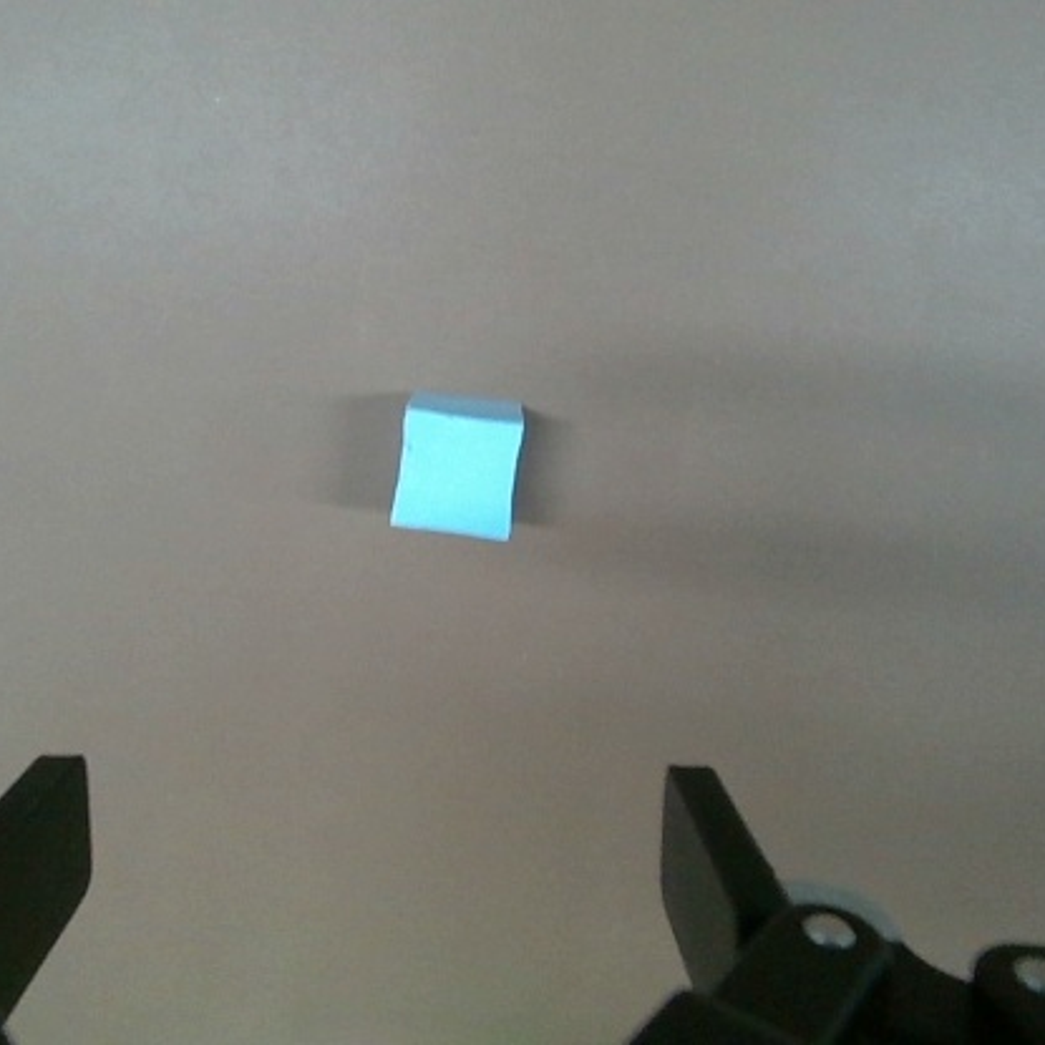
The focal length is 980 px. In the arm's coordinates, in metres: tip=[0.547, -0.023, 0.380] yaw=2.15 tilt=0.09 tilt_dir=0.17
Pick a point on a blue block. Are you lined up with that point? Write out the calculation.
Blue block: at (462, 441)
Spot straight below the gripper: (441, 466)
Offset right in the image ≈ 0.010 m
Offset up in the image ≈ 0.012 m
Image right, in the arm's axes = (cos(yaw), sin(yaw)) = (cos(2.15), sin(2.15)) = (-0.547, 0.837)
Image up, in the arm's axes = (-sin(yaw), cos(yaw)) = (-0.837, -0.547)
Move = offset right × image right + offset up × image up = 0.010 × (-0.547, 0.837) + 0.012 × (-0.837, -0.547) = (-0.016, 0.002) m
Target = tip + move = (0.547, -0.023) + (-0.016, 0.002) = (0.531, -0.021) m
Distance to move = √((-0.016)² + 0.002²) = 0.016 m
Lined up (within 0.02 m)? 0.016 < 0.02, so yes
